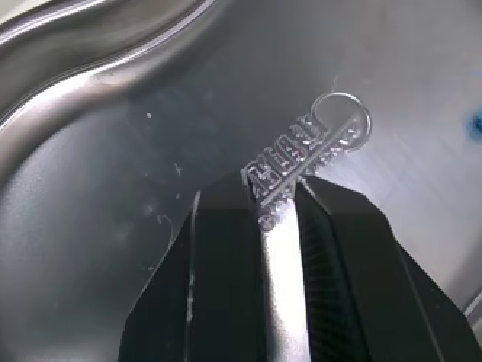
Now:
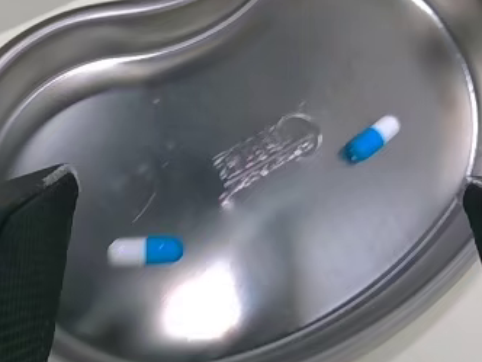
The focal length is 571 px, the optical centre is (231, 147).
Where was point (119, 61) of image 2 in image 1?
[89, 75]
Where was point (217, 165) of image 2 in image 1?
[245, 181]
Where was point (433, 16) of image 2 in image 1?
out of view
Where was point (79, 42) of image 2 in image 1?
[29, 62]
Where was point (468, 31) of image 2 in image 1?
out of view
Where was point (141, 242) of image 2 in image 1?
hidden
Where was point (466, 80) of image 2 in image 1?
out of view
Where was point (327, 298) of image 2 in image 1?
hidden
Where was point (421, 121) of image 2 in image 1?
out of view
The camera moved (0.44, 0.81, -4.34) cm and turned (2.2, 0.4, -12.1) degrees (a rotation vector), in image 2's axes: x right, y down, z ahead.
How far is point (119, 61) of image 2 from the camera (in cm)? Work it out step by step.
Match in image 1: (89, 75)
Lens distortion: small
With the camera's turn undone = (89, 75) rotated by (-2.2, -0.4, 12.1) degrees = (101, 68)
Shift in x = 101 - 119 = -18 px
Pixels from centre = 101 - 231 = -130 px
Depth = (focal length * move right - pixels from centre * move ahead) / shift = (571 * 0.44 - (-130) * (-4.34)) / (-18) = (251.24 - 564.2) / (-18) = -312.96 / (-18) = 17.4 cm
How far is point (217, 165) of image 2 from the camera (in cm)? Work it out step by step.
Match in image 1: (245, 181)
Lens distortion: small
With the camera's turn undone = (245, 181) rotated by (-2.2, -0.4, 12.1) degrees = (231, 205)
Shift in y = 205 - 165 = 40 px
Pixels from centre = 205 - 147 = 58 px
Depth = (focal length * move down - pixels from centre * move ahead) / shift = (571 * 0.81 - 58 * (-4.34)) / 40 = (462.51 - (-251.72)) / 40 = 714.23 / 40 = 17.9 cm
